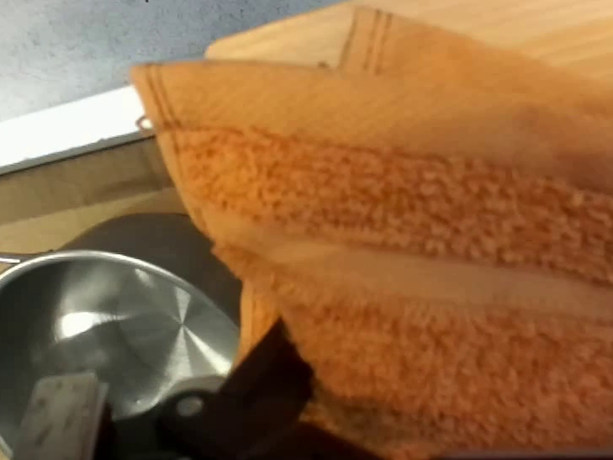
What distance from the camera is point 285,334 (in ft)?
0.424

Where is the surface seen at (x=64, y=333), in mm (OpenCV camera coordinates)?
(-99, 43, 264)

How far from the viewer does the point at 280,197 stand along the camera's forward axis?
0.123 meters

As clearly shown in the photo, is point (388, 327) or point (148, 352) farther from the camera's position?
point (148, 352)

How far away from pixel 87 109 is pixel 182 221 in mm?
78

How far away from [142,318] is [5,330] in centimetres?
5.3

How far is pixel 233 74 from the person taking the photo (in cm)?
12.5

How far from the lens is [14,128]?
18.3 cm

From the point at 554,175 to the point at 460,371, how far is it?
0.042m

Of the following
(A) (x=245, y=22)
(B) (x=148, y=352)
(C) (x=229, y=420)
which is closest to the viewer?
(C) (x=229, y=420)

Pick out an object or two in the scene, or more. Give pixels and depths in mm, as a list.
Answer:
- silver pot (87, 324): 268 mm
- orange towel (432, 207): 117 mm

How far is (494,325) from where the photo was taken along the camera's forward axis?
4.64 inches

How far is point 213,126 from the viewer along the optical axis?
127mm

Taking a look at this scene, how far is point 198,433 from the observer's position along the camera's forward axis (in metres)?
0.108

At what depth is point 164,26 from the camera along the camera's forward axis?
0.766 meters

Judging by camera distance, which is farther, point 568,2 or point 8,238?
point 8,238

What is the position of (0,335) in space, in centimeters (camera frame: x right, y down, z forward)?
(-11.5, 4.0, 24.4)

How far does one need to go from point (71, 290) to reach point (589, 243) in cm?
20.4
